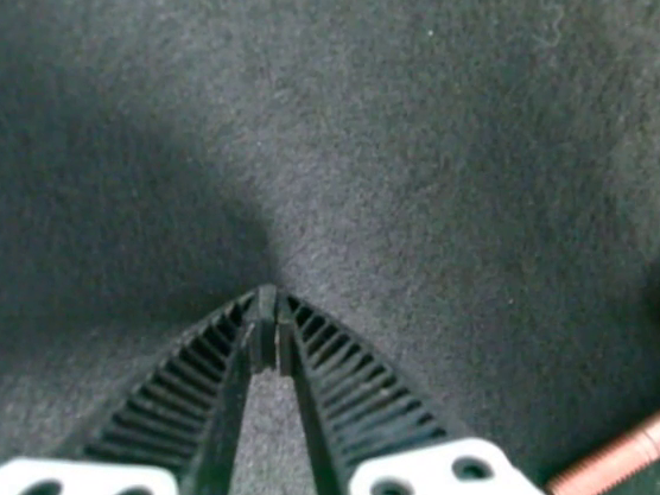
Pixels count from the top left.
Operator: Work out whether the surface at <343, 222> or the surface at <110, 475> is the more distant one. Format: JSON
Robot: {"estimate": "surface at <343, 222>"}
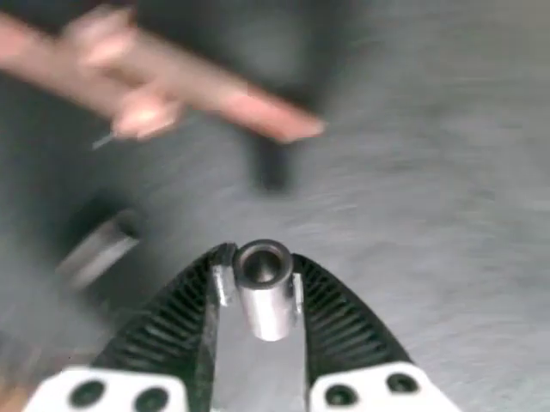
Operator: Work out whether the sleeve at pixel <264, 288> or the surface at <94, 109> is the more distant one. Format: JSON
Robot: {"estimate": "surface at <94, 109>"}
